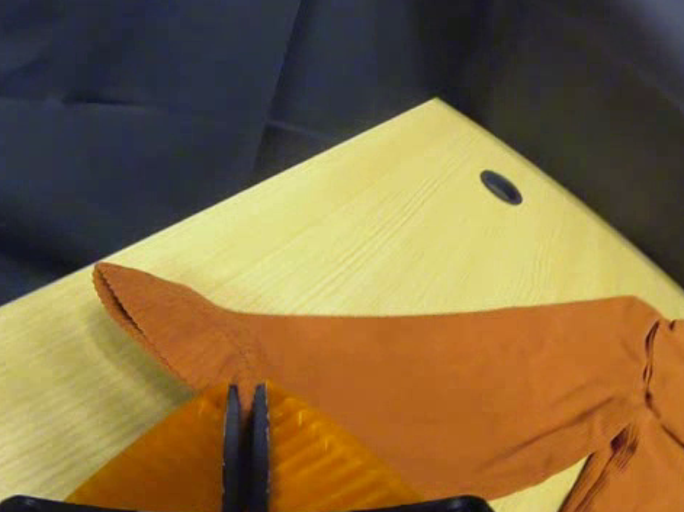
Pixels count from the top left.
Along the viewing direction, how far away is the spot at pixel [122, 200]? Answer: About 61.5 cm
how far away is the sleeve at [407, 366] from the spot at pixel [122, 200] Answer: About 53.2 cm
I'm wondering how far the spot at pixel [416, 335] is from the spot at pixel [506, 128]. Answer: About 40.0 cm
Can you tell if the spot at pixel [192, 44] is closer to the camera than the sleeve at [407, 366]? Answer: No
